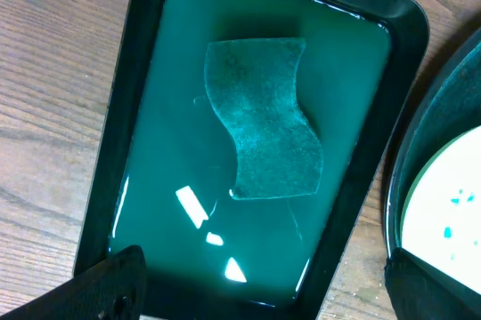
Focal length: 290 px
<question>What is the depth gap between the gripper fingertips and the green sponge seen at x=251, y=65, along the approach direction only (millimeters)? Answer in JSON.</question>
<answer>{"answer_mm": 131}</answer>
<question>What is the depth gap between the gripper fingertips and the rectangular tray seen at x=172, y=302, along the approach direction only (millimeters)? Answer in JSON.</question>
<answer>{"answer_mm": 97}</answer>
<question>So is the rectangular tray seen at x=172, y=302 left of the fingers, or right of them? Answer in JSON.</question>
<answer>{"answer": "left"}</answer>
